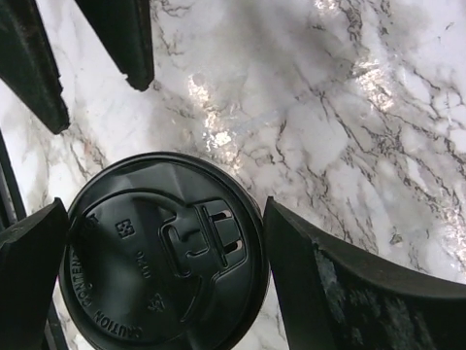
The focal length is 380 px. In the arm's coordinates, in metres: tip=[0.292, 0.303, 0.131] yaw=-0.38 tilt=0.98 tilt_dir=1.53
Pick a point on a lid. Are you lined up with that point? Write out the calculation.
Lid: pixel (164, 273)
Where the gripper would land, going straight down: (163, 213)
Gap right in the picture ≈ 0.002 m
Gap up in the picture ≈ -0.022 m
Picture right, in the arm's axes = (cos(yaw), sin(yaw)) = (cos(-0.38), sin(-0.38)) = (0.929, -0.371)
Picture up, in the arm's axes = (-sin(yaw), cos(yaw)) = (0.371, 0.929)
Move = gap right × picture right + gap up × picture up = 0.002 × (0.929, -0.371) + (-0.022) × (0.371, 0.929) = (-0.006, -0.021) m
Goal = tip + move = (0.292, 0.303) + (-0.006, -0.021) = (0.286, 0.282) m
Length of the move = √((-0.006)² + (-0.021)²) = 0.022 m
Lined up (within 0.02 m)? 0.022 ≥ 0.02, so no
